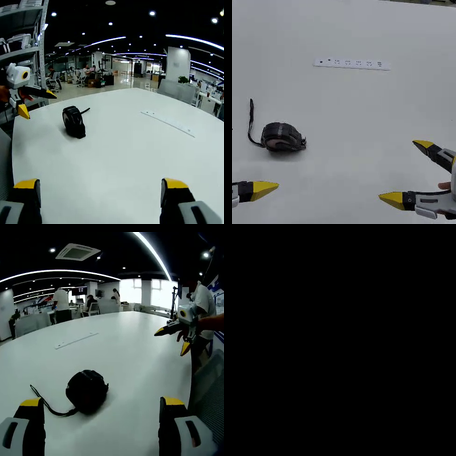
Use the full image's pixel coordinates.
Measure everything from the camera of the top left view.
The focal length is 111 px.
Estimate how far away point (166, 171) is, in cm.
22.4
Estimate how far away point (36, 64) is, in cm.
116.0
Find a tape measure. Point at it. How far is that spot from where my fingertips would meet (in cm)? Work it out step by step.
Where the fingertips would meet: pixel (105, 178), depth ≈ 12.5 cm
Tape measure: pixel (74, 121), depth ≈ 32.6 cm
Forward = object depth - fingertip depth = 32.6 - 12.5 = 20.1 cm
Right of the fingertips ≈ -8.9 cm
Down from the fingertips ≈ -8.3 cm
Total distance = √(forward² + right² + down²) = √(20.1² + (-8.9)² + (-8.3)²) = 23.5 cm
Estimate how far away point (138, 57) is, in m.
5.102
